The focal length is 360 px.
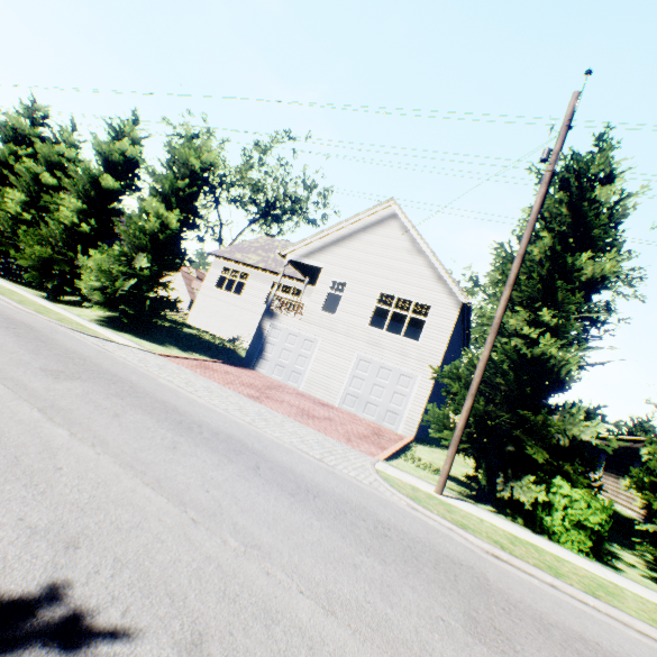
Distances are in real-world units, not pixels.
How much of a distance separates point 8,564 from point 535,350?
10715 mm

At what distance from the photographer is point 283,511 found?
4749mm

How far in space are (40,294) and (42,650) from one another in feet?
80.2

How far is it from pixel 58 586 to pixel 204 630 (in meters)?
0.99

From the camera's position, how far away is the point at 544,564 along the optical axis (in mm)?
6581

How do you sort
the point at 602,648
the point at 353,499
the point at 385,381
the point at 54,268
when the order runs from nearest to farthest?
the point at 602,648
the point at 353,499
the point at 385,381
the point at 54,268

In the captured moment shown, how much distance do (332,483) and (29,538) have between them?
492 cm

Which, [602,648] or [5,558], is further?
[602,648]

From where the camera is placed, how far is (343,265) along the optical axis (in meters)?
19.8

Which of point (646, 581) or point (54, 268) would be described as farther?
point (54, 268)

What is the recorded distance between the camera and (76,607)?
7.41 feet

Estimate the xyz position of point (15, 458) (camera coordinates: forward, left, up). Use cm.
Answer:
(361, 311, -130)

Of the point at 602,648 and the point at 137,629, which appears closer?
the point at 137,629

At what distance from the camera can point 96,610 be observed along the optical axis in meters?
2.29

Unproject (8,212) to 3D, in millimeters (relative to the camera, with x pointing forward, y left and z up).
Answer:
(22037, 19192, 6920)

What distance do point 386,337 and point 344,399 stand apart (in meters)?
3.75

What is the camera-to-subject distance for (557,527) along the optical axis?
8708 mm

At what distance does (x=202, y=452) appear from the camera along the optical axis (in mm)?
5782

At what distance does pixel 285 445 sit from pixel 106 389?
387 cm

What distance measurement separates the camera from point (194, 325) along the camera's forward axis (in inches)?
1136

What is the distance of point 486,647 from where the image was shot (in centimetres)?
348

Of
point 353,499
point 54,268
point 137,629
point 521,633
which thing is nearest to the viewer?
point 137,629

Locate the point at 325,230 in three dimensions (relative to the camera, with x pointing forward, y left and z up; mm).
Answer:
(20169, 167, 5438)
